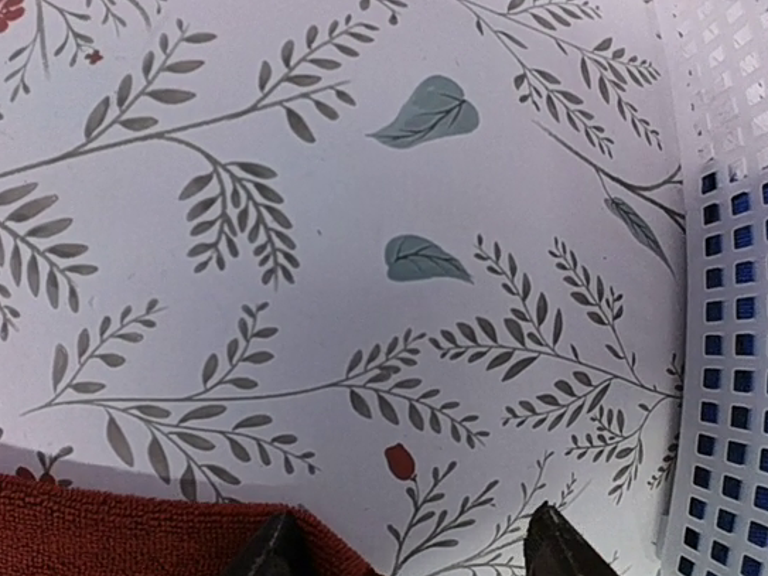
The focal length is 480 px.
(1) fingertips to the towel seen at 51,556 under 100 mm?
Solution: Yes.
